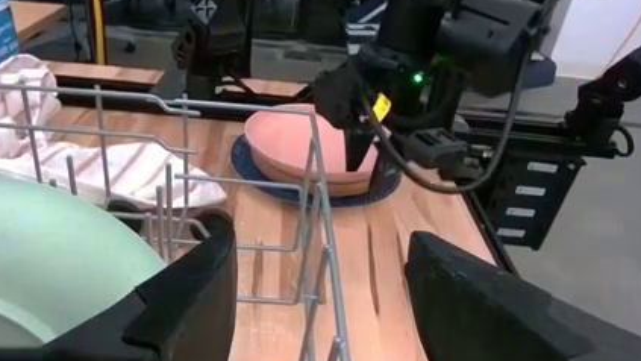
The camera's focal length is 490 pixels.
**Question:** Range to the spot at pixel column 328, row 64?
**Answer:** 326.3 centimeters

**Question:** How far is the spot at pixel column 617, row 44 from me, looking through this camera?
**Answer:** 307.9 centimeters

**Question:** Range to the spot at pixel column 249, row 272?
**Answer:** 47.9 centimeters

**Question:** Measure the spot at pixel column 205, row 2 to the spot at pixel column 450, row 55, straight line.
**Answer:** 37.6 centimeters

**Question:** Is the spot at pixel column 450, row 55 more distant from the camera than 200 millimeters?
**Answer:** Yes

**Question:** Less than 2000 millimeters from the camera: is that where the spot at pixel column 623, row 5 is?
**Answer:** No

